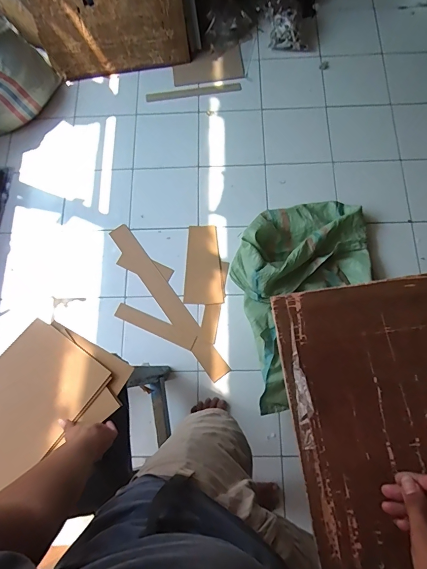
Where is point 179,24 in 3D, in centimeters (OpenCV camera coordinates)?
(-16.3, -125.8, 178.1)

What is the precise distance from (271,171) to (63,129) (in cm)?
107.4

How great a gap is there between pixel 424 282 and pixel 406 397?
0.587ft

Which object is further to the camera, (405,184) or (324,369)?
(405,184)

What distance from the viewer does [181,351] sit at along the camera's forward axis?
1470mm

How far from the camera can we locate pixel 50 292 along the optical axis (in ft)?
5.120

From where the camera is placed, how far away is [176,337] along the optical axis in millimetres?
1490

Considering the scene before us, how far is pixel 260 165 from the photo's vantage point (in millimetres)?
1676

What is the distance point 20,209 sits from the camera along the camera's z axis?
1.756m

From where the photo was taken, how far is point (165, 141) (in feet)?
5.896

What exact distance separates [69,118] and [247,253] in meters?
1.179

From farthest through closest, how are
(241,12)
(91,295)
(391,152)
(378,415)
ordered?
(241,12)
(391,152)
(91,295)
(378,415)

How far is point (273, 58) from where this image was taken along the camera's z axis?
189.1cm

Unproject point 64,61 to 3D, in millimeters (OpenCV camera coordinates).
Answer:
(-744, -1117, 1843)

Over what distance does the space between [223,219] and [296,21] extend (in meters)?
1.112

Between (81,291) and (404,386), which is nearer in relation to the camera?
(404,386)

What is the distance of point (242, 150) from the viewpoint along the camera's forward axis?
171.7 centimetres

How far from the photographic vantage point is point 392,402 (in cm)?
52.3

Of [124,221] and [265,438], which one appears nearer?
[265,438]

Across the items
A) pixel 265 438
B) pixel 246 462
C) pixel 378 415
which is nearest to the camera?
pixel 378 415

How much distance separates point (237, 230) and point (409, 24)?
1510 millimetres

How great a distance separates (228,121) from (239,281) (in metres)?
0.835

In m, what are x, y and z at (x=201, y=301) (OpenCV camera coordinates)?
(-0.048, 0.070, 1.521)
